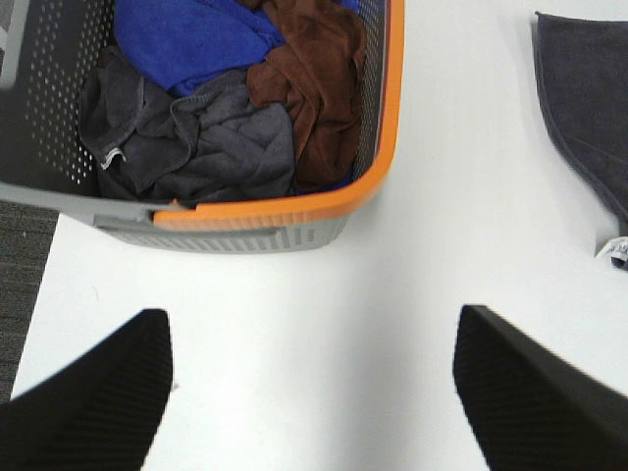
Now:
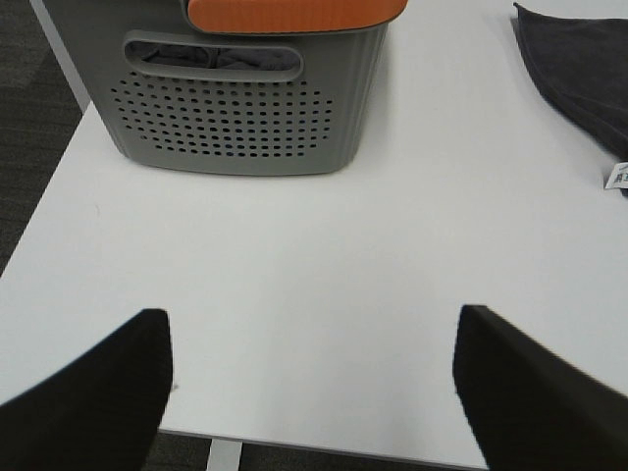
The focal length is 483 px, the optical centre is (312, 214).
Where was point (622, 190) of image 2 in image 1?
[613, 260]
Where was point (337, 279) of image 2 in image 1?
[320, 368]
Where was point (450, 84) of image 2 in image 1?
[451, 125]
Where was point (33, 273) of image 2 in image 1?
[47, 365]
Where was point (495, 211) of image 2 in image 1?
[477, 290]
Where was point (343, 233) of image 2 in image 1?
[329, 317]
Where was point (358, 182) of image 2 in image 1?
[345, 256]
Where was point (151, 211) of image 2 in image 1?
[146, 295]
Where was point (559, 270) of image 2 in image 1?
hidden
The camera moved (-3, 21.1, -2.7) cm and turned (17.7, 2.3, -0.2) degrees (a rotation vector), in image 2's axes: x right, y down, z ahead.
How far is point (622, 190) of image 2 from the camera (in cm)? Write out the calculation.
Same point in image 1: (613, 260)
Lens distortion: small
Corrected for the turn = (613, 260) rotated by (-17.7, -2.3, 0.2) degrees = (609, 418)
Shift in y = 418 − 190 = 228 px
Pixels from centre = 418 − 214 = 204 px
Depth = (focal length × move down − pixels from centre × move ahead) ÷ shift = (483 × 21.1 − 204 × (-2.7)) ÷ 228 = (10191.3 − (-550.8)) ÷ 228 = 10742.1 ÷ 228 = 47.1 cm
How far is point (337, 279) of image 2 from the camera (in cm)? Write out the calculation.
Same point in image 1: (320, 368)
Lens distortion: small
Corrected for the turn = (320, 368) rotated by (-17.7, -2.3, 0.2) degrees = (299, 557)
Shift in y = 557 − 279 = 278 px
Pixels from centre = 557 − 214 = 343 px
Depth = (focal length × move down − pixels from centre × move ahead) ÷ shift = (483 × 21.1 − 343 × (-2.7)) ÷ 278 = (10191.3 − (-926.1)) ÷ 278 = 11117.4 ÷ 278 = 40.0 cm
